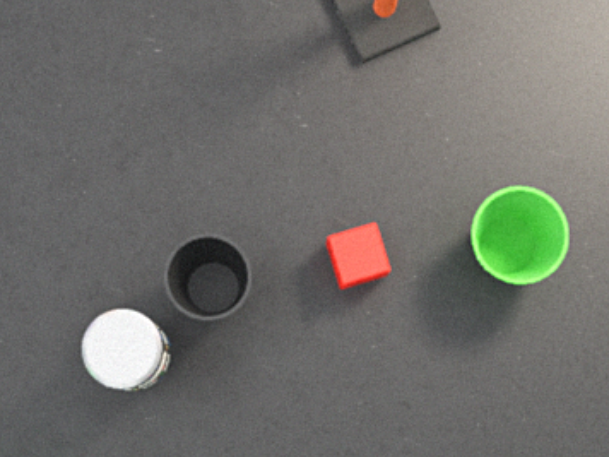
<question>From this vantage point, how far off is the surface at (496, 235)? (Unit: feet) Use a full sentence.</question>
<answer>The surface at (496, 235) sits 4.3 feet from the camera.</answer>
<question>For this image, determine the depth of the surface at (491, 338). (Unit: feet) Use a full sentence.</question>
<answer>The estimated depth of the surface at (491, 338) from the camera is 4.3 feet.</answer>
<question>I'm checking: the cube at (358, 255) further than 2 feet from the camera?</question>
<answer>yep</answer>
